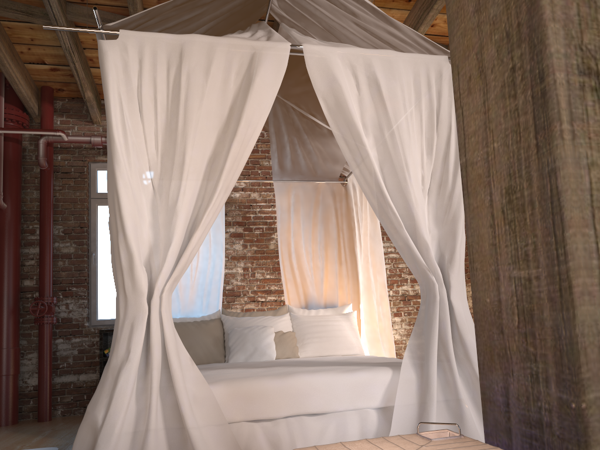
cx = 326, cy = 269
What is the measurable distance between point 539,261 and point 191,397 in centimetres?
180

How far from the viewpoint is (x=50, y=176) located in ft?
17.2

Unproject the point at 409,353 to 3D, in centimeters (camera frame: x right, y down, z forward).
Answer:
(42, 42, 259)

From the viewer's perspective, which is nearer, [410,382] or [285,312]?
[410,382]

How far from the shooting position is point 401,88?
8.56ft

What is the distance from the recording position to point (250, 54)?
246cm

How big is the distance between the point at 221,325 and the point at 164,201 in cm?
211

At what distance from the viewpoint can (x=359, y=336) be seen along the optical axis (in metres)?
4.45

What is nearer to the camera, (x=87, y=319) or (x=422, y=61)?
(x=422, y=61)

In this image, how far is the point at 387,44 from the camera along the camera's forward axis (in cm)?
292

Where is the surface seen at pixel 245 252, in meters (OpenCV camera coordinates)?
(-0.91, -0.20, 5.86)

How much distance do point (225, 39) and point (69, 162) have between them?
12.6 feet

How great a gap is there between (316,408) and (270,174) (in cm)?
405

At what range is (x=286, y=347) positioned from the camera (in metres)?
4.12

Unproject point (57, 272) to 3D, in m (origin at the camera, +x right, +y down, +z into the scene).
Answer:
(-2.79, 0.03, 5.37)

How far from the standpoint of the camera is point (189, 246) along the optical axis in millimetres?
2274

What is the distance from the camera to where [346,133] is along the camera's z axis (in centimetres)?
254

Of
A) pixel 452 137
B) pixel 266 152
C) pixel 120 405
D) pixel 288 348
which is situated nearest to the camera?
pixel 120 405

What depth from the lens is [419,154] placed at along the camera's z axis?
8.74 ft

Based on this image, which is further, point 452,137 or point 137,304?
point 452,137

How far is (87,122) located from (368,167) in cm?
433

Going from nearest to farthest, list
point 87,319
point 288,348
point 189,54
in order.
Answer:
point 189,54
point 288,348
point 87,319

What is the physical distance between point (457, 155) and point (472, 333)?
0.90 meters
